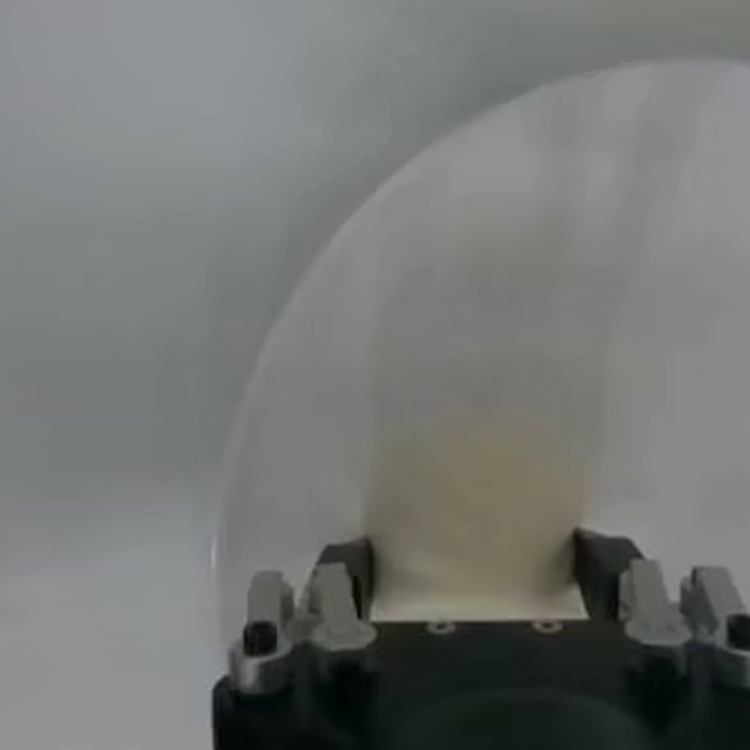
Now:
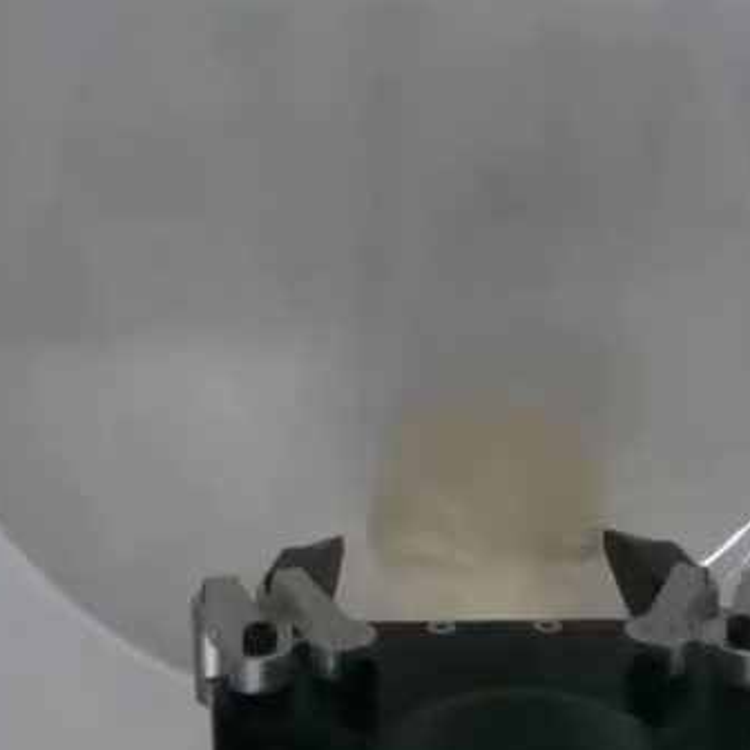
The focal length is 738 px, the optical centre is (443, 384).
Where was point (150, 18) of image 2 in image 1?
[443, 375]
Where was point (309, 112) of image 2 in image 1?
[570, 448]
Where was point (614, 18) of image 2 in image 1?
out of view
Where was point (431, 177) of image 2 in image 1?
[673, 500]
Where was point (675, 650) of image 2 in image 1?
on the gripper
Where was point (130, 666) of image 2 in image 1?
out of view
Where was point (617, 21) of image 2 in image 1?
out of view
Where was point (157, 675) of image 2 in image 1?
out of view
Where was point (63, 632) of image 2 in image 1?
out of view
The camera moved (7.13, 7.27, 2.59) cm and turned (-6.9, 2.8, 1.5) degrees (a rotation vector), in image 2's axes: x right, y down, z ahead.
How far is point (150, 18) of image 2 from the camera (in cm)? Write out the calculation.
Match in image 1: (443, 375)
Lens distortion: small
With the camera's turn undone = (443, 375) rotated by (6.9, -2.8, -1.5) degrees = (405, 286)
Shift in y = 286 − 18 = 268 px
Pixels from centre = 286 − 384 = -98 px
Depth = (focal length × move down − pixels from centre × move ahead) ÷ shift = (738 × 7.27 − (-98) × 2.59) ÷ 268 = (5365.26 − (-253.82)) ÷ 268 = 5619.08 ÷ 268 = 21.0 cm
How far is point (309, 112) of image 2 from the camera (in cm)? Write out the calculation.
Match in image 1: (570, 448)
Lens distortion: small
With the camera's turn undone = (570, 448) rotated by (6.9, -2.8, -1.5) degrees = (533, 356)
Shift in y = 356 − 112 = 244 px
Pixels from centre = 356 − 384 = -28 px
Depth = (focal length × move down − pixels from centre × move ahead) ÷ shift = (738 × 7.27 − (-28) × 2.59) ÷ 244 = (5365.26 − (-72.52)) ÷ 244 = 5437.78 ÷ 244 = 22.3 cm
